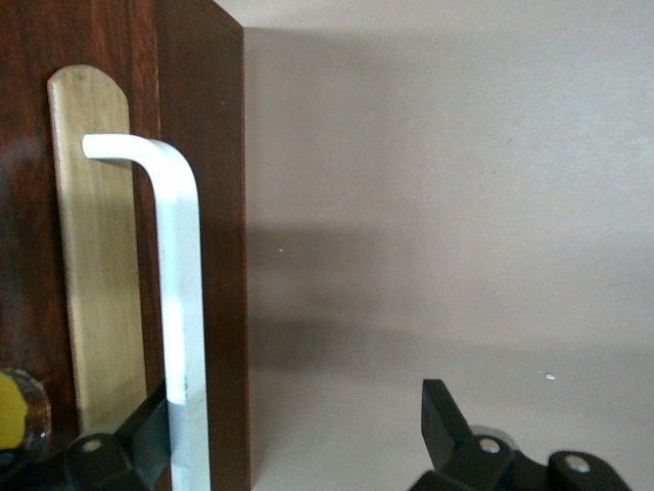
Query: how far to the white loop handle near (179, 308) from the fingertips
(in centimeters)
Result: 7.2 cm.
